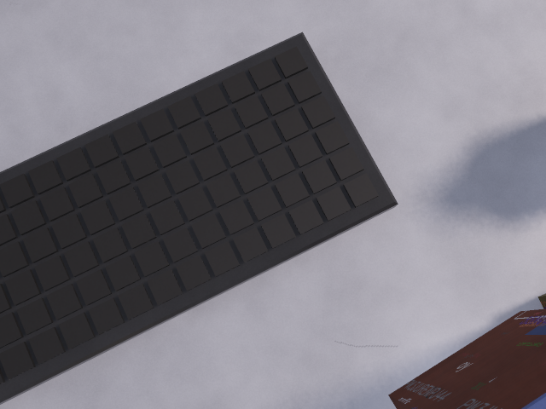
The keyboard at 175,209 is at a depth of 0.38 m.
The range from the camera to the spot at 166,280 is 0.37 m.
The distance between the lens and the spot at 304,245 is 0.38 m.
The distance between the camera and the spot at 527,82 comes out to 0.41 m.
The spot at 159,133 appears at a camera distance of 0.39 m.
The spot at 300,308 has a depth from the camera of 0.38 m.
